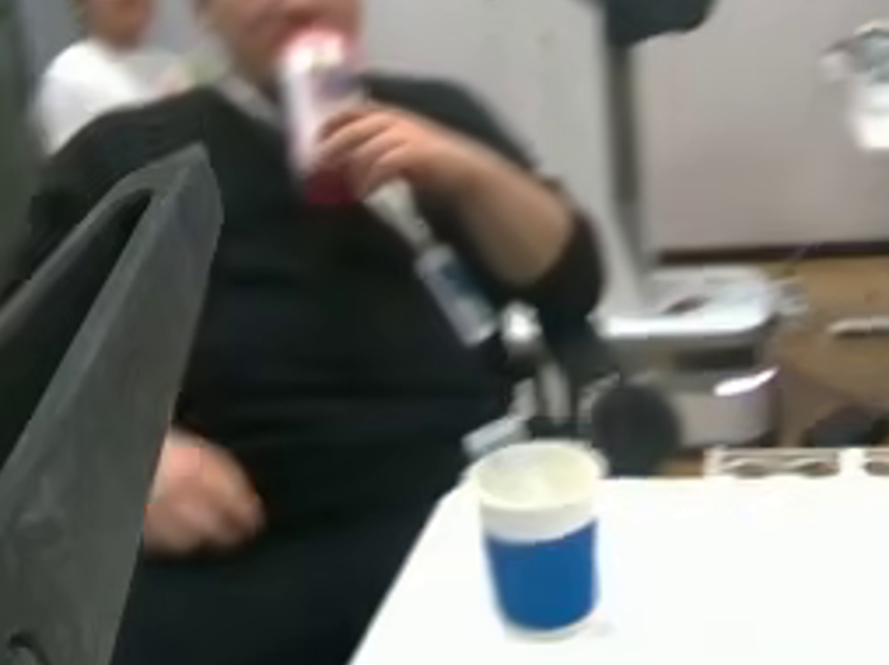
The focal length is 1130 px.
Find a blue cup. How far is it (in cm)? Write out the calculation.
Pixel: (533, 481)
Opposite edges: (537, 442), (537, 631)
Apparent size = 631 - 442 = 189 px
Physical size ≈ 10.5 cm
Depth = focal length * physical size / apparent size = 1130 * 10.5 / 189 = 62.8 cm
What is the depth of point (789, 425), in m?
2.50
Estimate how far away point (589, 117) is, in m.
2.25
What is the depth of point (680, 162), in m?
3.69
